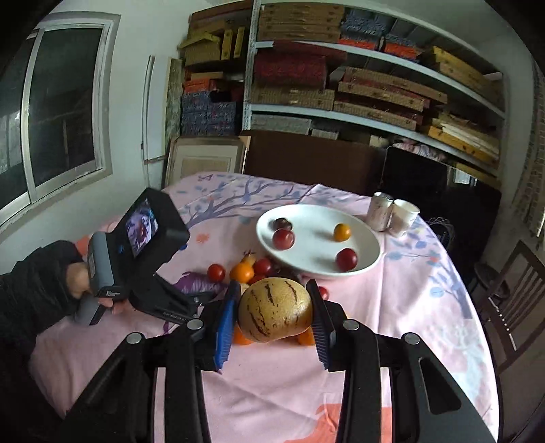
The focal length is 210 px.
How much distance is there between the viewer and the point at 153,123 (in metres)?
1.21

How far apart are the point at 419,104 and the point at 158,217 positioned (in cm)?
139.5

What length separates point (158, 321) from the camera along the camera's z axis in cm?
24.1

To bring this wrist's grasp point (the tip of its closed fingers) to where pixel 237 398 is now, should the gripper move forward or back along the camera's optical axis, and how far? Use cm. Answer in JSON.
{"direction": "forward", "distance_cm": 3.9}

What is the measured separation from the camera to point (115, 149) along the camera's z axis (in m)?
1.01

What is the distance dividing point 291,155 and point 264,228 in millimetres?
969

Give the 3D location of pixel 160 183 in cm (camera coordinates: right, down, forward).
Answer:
(-93.5, -40.1, 151.9)

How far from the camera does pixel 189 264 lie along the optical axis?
1.150ft

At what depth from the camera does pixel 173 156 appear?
1416mm

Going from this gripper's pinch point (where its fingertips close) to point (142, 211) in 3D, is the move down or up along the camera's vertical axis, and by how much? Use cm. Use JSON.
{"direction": "up", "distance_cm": 5.9}

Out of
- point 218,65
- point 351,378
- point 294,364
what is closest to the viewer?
point 351,378

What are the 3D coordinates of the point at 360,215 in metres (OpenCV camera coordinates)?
(0.253, -0.049, 0.578)

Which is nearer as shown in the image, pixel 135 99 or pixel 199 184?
pixel 199 184

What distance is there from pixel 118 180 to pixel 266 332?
1531mm

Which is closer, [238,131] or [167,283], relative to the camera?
[167,283]

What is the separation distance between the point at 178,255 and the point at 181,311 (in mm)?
176

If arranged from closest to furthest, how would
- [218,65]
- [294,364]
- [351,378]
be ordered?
1. [351,378]
2. [294,364]
3. [218,65]

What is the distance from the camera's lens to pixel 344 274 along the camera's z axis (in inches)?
12.09

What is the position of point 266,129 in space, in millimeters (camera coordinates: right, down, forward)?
(-53, -689, 1290)

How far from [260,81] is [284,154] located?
511 mm

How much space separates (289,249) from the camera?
1.332 ft

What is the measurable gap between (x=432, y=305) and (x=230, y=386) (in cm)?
34.6

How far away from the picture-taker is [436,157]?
3.464 feet

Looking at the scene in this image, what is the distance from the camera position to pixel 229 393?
0.565 feet

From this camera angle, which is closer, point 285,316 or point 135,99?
point 285,316

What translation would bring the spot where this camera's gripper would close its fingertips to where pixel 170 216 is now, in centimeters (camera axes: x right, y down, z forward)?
(-10.3, -5.2, 6.1)

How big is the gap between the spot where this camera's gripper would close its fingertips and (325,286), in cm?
22.9
